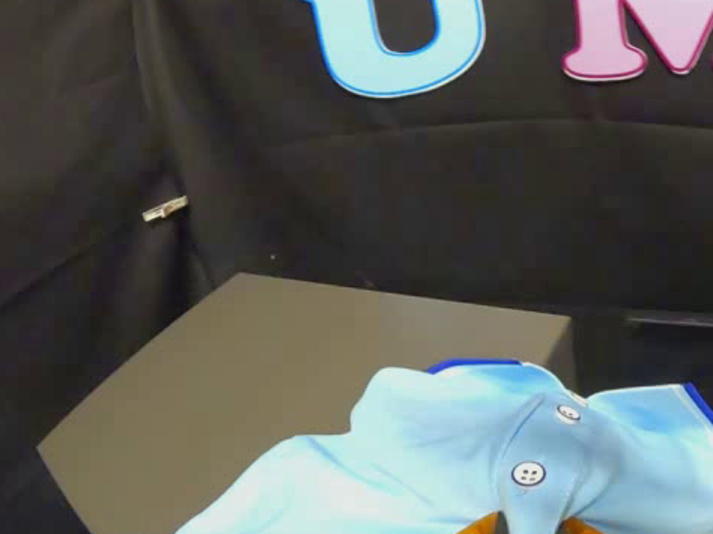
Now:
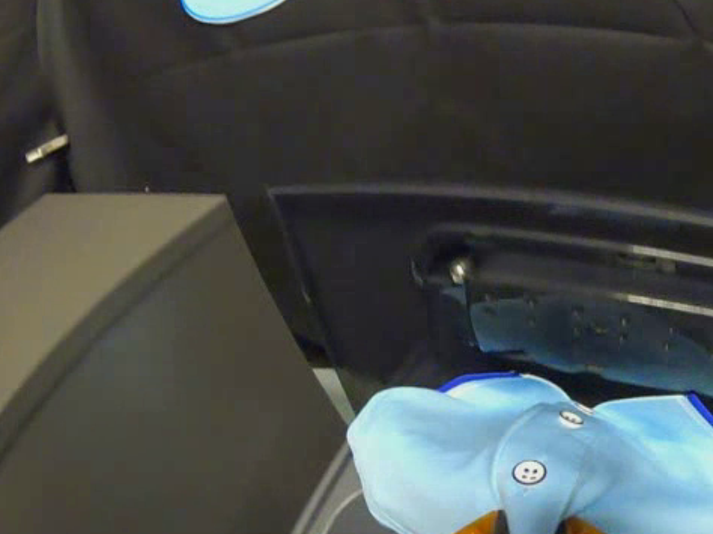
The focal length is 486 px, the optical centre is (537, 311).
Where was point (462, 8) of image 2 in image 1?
[625, 105]
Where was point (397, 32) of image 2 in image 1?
[563, 124]
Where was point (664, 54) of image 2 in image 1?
out of view
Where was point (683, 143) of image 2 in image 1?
out of view
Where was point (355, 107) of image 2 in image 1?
[522, 195]
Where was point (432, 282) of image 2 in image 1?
out of view
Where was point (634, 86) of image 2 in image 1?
out of view
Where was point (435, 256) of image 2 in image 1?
out of view
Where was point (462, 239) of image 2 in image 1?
out of view
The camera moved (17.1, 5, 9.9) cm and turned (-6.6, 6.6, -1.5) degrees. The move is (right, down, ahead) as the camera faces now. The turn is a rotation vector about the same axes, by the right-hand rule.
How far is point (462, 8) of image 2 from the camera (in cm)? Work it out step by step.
Same point in image 1: (625, 105)
Lens distortion: too large to triangulate
Depth by eye ≈ 50.4 cm
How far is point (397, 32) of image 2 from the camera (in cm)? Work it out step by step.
Same point in image 1: (563, 124)
Lens distortion: too large to triangulate
Depth by eye ≈ 54.1 cm
